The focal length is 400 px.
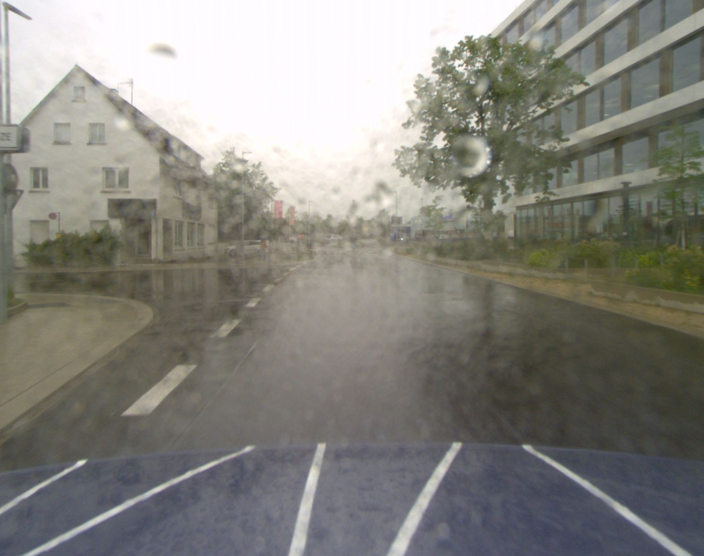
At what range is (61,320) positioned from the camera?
7946mm

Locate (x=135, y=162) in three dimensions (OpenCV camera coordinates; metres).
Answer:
(-13.03, -6.89, 22.48)

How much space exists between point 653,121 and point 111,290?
37065mm

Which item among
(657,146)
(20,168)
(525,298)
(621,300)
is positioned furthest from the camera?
(657,146)

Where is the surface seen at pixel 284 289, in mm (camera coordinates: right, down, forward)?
(-2339, 358, 13392)

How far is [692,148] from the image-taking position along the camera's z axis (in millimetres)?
17936

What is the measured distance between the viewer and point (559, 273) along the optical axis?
49.0 ft

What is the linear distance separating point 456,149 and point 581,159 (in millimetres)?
17146

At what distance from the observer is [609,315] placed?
8.93 m

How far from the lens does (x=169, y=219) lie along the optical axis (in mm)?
25007

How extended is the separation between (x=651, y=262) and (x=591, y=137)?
65.6 ft

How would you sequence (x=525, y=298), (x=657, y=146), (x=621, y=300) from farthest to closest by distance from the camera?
(x=657, y=146) → (x=525, y=298) → (x=621, y=300)

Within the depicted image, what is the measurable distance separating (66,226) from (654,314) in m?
27.3

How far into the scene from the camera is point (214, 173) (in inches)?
1722

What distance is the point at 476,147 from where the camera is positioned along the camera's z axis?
2529cm

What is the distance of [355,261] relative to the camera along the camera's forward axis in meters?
64.4

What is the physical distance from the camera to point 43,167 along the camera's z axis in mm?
21971

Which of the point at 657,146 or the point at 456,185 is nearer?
the point at 456,185

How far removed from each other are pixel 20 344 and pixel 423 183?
72.1 feet

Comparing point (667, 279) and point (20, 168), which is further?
point (20, 168)

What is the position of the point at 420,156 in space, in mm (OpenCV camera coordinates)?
(4236, -7815, 25400)

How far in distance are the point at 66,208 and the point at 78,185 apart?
157 centimetres

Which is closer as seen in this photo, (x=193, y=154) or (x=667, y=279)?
(x=667, y=279)
